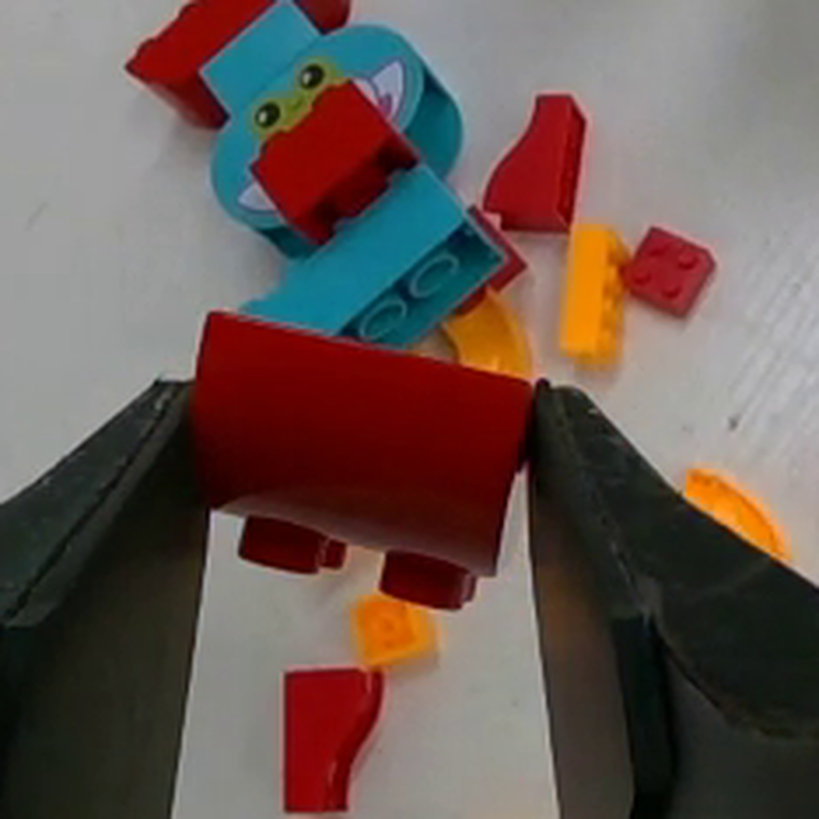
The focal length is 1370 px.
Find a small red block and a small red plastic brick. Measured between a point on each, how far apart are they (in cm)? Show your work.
Small red block: at (666, 271), depth ≈ 32.4 cm
Small red plastic brick: at (330, 708), depth ≈ 31.5 cm
Difference in the image plane ≈ 12.8 cm
Depth difference = 32.4 − 31.5 = 0.9 cm
Total distance = √(difference in the image plane² + depth difference²) = √(12.8² + 0.9²) = 12.8 cm
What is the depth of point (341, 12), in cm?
38.8
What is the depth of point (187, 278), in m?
0.384
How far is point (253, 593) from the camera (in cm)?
34.5
